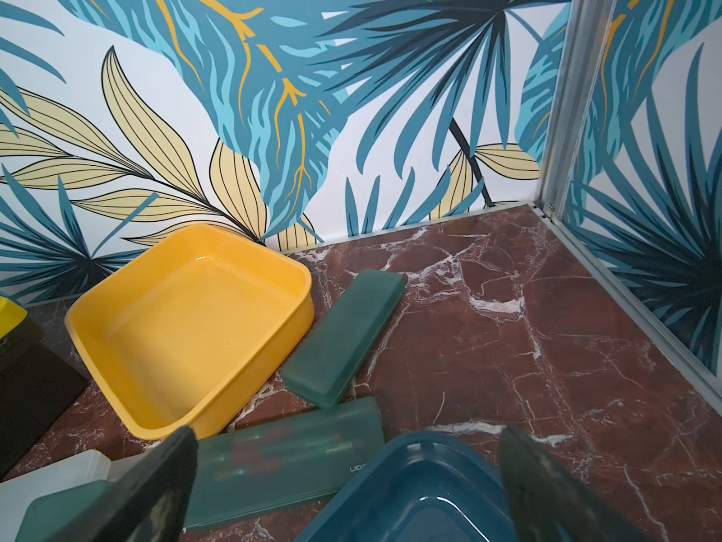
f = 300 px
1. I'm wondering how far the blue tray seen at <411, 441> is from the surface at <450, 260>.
11.5 inches
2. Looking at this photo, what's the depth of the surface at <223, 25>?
15.5 inches
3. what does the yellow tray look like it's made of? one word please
plastic
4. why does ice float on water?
ice floats because water expands as it freezes, which makes ice less dense than liquid water.
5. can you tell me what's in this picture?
a yellow tray, a blue tray and some green cases sit on a dark reddish-brown marble-look surface, with leafy patterned walls behind them and dark gripper fingers at the bottom.
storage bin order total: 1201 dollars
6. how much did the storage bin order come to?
the storage bin order came to 1201 dollars.
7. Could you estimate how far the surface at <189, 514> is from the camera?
10.7 inches
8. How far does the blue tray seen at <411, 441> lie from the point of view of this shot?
9.4 inches
